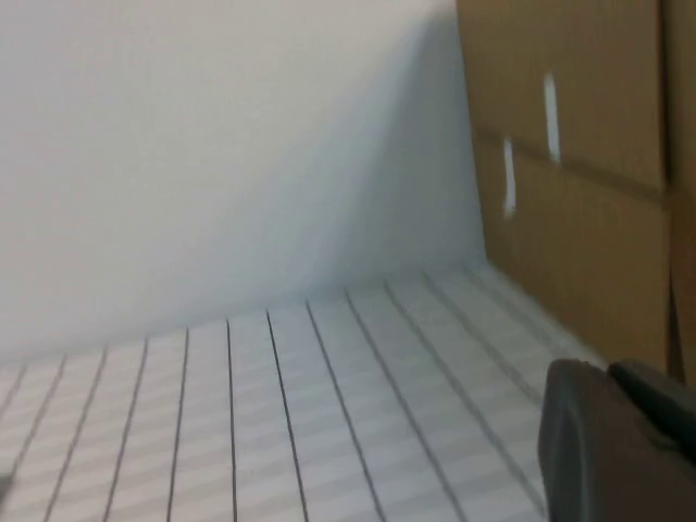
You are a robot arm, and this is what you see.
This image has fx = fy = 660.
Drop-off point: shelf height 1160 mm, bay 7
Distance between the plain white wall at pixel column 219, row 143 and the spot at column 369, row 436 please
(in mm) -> 368
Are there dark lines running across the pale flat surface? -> Yes, several dark lines run across the pale surface.
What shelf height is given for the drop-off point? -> 1160 mm
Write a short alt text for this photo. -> White lined surface beside brown panels
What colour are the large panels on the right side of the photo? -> The large panels on the right are brown.
